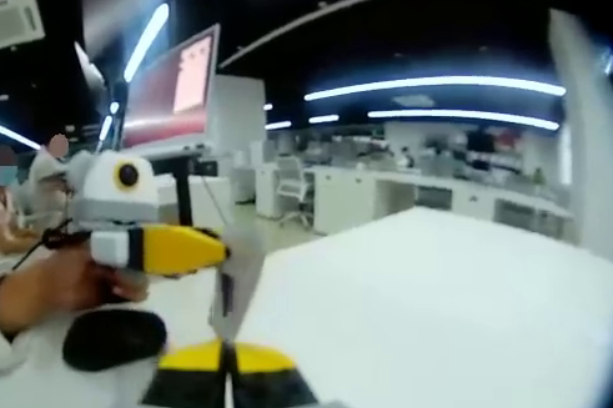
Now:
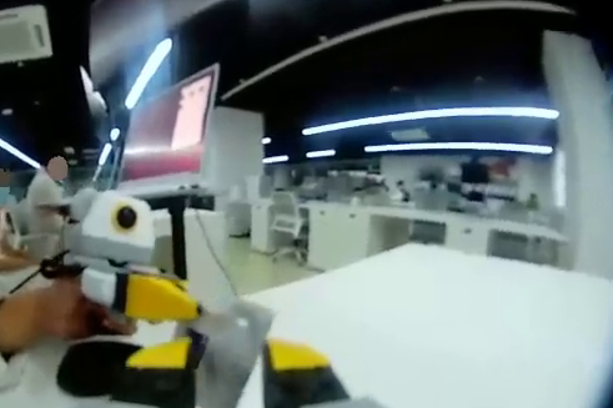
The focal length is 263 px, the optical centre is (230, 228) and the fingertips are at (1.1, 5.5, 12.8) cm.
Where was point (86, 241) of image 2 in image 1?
[89, 205]
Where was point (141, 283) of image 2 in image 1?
[158, 234]
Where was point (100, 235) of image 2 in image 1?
[103, 197]
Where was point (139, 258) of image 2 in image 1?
[146, 217]
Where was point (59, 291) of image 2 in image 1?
[64, 260]
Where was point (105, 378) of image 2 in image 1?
[116, 347]
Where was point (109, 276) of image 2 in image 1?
[120, 234]
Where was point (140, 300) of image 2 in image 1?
[159, 252]
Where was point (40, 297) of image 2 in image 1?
[44, 269]
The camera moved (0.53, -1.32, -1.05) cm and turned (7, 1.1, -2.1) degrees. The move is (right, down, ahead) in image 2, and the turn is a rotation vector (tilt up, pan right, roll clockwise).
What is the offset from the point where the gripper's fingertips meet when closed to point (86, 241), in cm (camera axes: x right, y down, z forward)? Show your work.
In image 1: (89, 205)
Lens distortion: too large to triangulate
Depth ~ 21.5 cm
Right of the camera ~ -13.1 cm
Down from the camera ~ 1.2 cm
Offset = (right, down, depth) - fingertips = (-13.1, 1.2, 21.5) - (1.1, 5.5, 12.8) = (-14.2, -4.3, 8.7) cm
Between the fingers? no
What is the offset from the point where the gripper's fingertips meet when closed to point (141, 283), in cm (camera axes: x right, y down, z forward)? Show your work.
In image 1: (158, 234)
Lens distortion: too large to triangulate
Depth ~ 15.8 cm
Right of the camera ~ -5.6 cm
Down from the camera ~ 3.5 cm
Offset = (right, down, depth) - fingertips = (-5.6, 3.5, 15.8) - (1.1, 5.5, 12.8) = (-6.7, -2.0, 3.0) cm
Between the fingers? no
